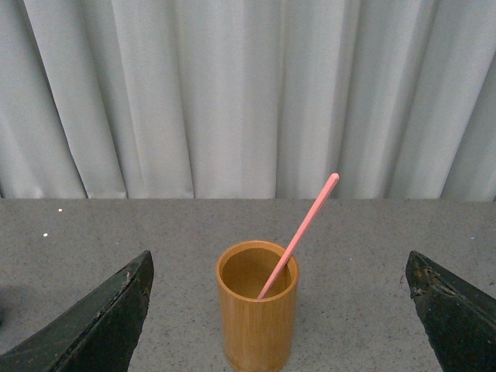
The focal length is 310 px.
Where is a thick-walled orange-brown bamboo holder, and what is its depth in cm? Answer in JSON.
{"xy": [257, 329], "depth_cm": 28.7}
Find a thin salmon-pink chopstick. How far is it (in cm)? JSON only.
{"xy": [304, 226], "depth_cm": 30.0}
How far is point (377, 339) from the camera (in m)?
0.371
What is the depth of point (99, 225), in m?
0.562
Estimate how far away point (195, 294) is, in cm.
42.9
